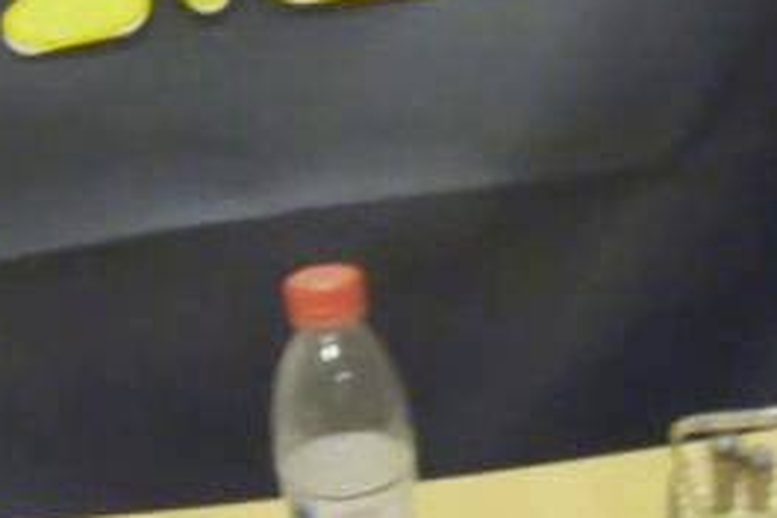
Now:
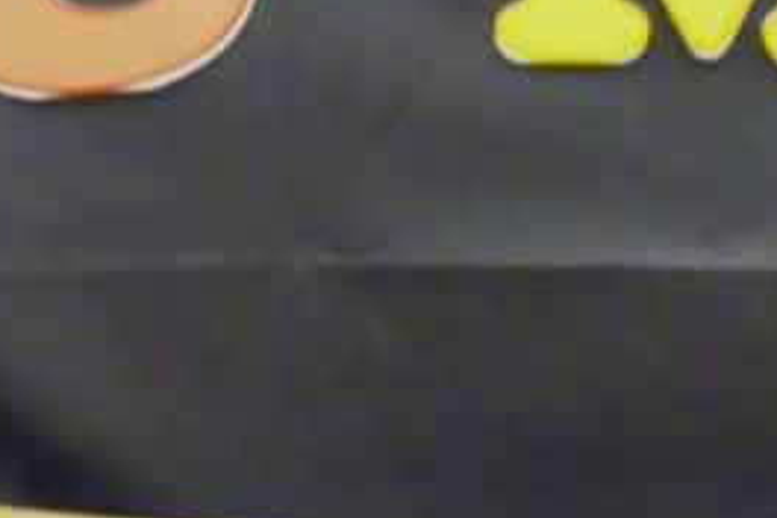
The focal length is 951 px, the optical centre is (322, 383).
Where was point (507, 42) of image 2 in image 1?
[16, 37]
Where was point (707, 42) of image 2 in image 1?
out of view
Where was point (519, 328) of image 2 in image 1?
[70, 309]
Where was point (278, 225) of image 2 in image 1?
out of view
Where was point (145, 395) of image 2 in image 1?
out of view
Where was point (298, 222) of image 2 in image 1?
out of view
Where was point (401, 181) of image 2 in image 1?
out of view
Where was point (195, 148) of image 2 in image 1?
out of view
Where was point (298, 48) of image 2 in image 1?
out of view
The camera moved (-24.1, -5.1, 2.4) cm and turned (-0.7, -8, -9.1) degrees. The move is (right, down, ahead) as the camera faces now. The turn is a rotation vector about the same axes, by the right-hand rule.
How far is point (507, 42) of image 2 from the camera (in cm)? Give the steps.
In image 1: (16, 37)
Lens distortion: too large to triangulate
Estimated depth ≈ 67.7 cm
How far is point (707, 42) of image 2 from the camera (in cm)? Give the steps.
In image 1: out of view, so can't triangulate
Estimated depth ≈ 65.0 cm
